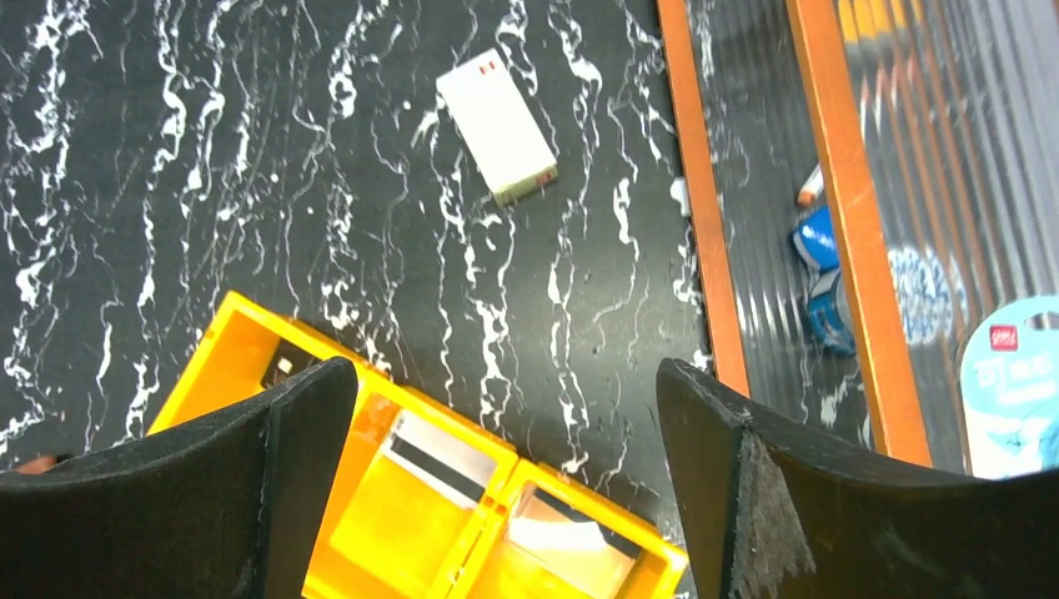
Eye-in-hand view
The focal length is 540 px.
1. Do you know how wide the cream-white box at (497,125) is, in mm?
56 millimeters or so.
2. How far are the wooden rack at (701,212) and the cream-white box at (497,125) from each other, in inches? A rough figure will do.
Looks like 7 inches.
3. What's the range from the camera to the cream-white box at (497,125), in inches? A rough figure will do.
That's 17 inches.
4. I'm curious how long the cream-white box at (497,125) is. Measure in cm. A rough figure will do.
close to 12 centimeters
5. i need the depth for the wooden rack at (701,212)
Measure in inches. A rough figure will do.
I'd say 16 inches.
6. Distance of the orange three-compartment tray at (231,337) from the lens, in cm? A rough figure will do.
I'd estimate 40 centimeters.
